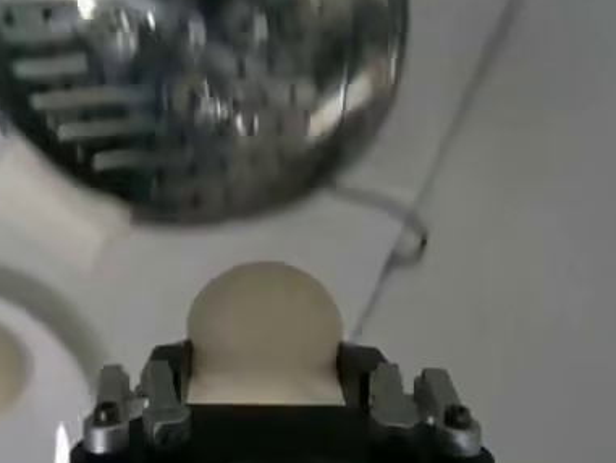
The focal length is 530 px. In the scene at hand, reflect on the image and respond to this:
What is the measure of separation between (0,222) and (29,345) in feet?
0.386

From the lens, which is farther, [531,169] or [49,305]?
[531,169]

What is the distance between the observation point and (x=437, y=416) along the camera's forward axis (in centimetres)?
15.9

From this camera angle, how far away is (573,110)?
2.113ft

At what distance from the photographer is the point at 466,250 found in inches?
25.59

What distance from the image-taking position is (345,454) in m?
0.144

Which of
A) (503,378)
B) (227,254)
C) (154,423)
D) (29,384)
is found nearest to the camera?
(154,423)

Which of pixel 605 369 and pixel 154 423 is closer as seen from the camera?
pixel 154 423

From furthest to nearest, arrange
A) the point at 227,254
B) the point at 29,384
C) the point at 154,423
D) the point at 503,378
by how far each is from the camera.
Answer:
the point at 503,378, the point at 227,254, the point at 29,384, the point at 154,423

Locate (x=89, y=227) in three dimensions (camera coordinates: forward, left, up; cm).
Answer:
(49.1, 21.2, 0.4)

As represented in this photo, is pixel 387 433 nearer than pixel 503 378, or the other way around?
pixel 387 433

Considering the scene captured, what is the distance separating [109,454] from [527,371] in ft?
1.949

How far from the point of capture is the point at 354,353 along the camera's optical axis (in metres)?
0.218

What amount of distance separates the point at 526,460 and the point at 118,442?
1.992ft

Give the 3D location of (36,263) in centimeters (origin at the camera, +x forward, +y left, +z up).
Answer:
(47.0, 25.6, -3.0)

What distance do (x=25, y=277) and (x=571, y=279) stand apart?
0.592 m

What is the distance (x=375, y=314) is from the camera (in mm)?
629

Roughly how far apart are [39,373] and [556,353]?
1.825 ft

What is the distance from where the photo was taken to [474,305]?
635 mm

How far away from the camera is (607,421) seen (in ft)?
2.212

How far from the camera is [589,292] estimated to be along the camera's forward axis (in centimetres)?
65.8

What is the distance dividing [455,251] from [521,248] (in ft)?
0.229

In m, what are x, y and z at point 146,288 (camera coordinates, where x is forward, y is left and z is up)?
(0.515, 0.163, -0.058)
